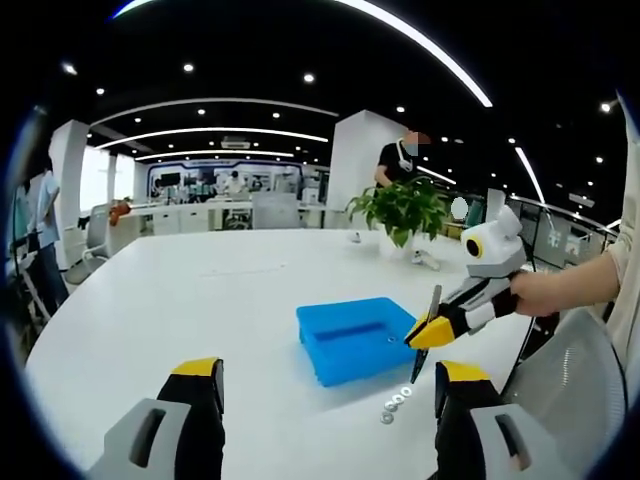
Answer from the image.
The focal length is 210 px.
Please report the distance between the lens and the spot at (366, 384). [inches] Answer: about 9.2 inches
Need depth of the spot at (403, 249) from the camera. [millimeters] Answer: about 781 millimeters
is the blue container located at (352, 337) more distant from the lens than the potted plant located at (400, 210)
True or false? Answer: false
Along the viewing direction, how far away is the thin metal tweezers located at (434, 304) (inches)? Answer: about 8.2 inches
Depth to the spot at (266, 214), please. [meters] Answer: about 1.688 meters
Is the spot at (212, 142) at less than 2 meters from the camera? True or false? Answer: false
